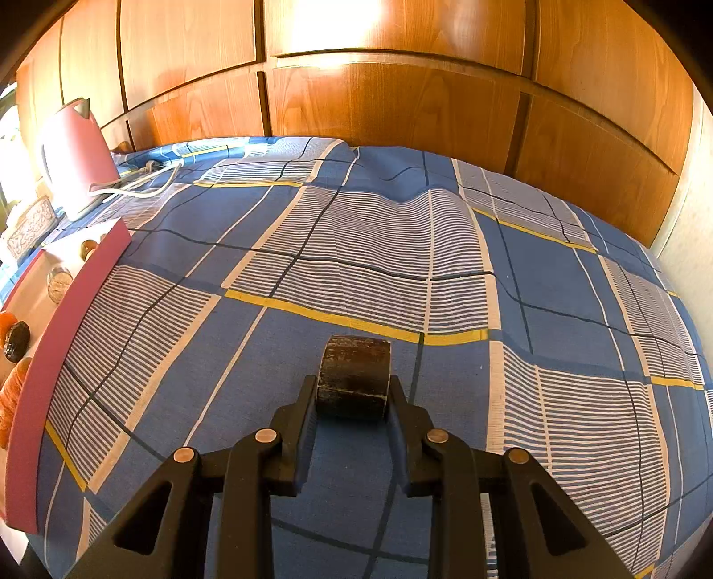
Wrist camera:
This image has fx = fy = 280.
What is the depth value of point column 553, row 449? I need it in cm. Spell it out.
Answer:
nine centimetres
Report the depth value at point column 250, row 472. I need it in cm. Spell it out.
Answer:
six centimetres
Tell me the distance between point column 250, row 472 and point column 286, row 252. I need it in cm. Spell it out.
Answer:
sixteen centimetres
